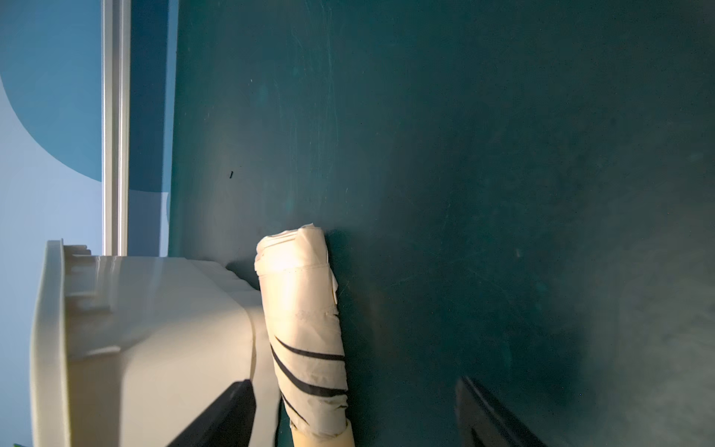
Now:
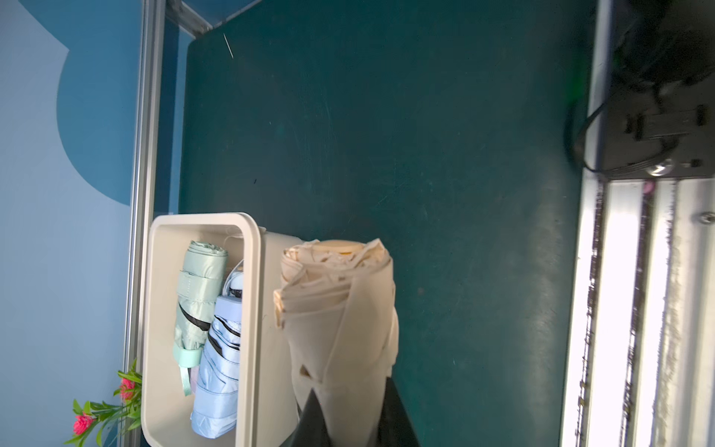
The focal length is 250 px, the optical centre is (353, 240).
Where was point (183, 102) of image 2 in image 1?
[175, 43]
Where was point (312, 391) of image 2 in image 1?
moved
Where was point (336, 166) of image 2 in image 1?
[331, 179]
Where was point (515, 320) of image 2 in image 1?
out of view
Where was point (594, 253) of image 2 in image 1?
out of view
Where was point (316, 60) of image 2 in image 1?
out of view
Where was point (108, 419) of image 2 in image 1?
out of view
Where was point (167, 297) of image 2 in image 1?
hidden
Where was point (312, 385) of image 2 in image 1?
moved
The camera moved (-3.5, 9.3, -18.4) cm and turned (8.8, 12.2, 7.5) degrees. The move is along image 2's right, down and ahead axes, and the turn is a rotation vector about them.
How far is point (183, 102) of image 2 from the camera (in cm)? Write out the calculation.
Match in image 1: (175, 43)
Lens distortion: small, but non-square pixels can throw off triangulation
Depth by eye ~ 56.7 cm
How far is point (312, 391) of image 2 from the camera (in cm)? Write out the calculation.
Match in image 1: it moved, so can't triangulate
Depth by eye ~ 7.3 cm
